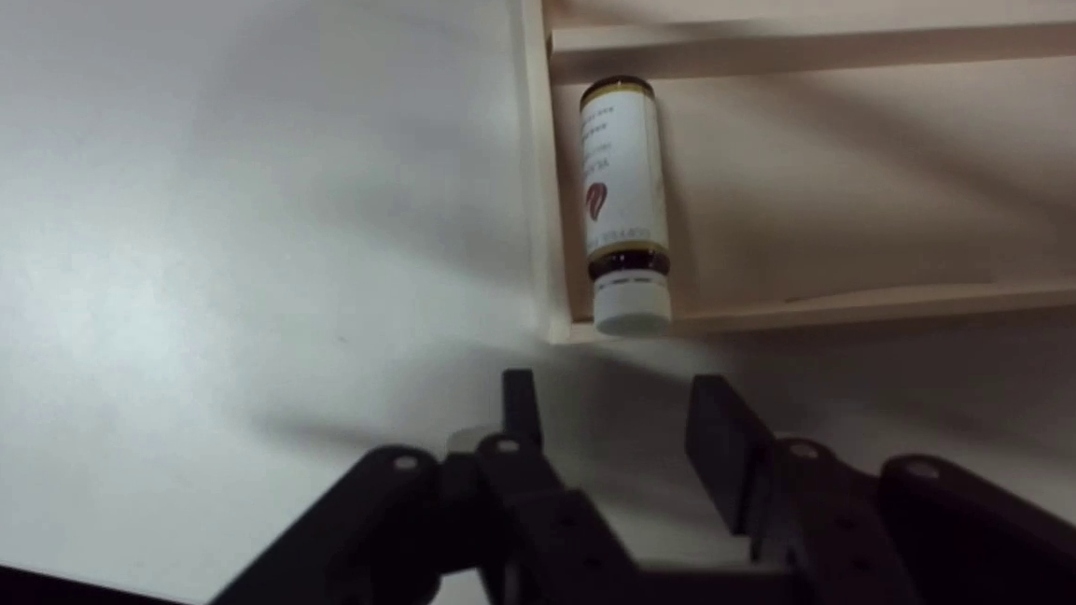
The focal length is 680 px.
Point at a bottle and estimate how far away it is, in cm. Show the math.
Position in the image: (625, 169)
Opposite edges: (583, 210), (665, 204)
Size in the image = √((665 - 583)² + (210 - 204)²) = 82 px
True size ≈ 2.5 cm
Distance from the camera = focal length × true size / size in the image = 680 × 2.5 / 82 = 20.7 cm
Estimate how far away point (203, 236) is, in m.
0.223
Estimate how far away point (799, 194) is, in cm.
24.0
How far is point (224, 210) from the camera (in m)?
0.223
